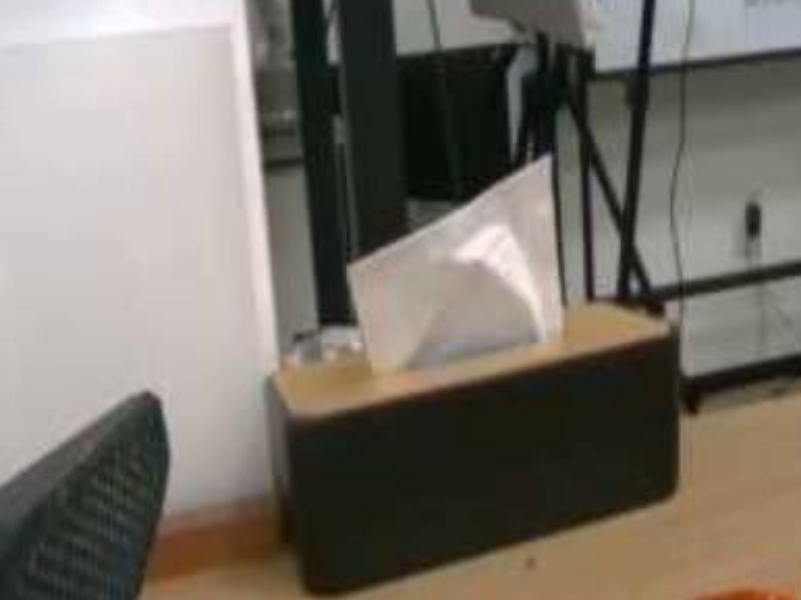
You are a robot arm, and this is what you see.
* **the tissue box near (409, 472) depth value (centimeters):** 53.4
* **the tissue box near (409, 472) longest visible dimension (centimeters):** 22.9
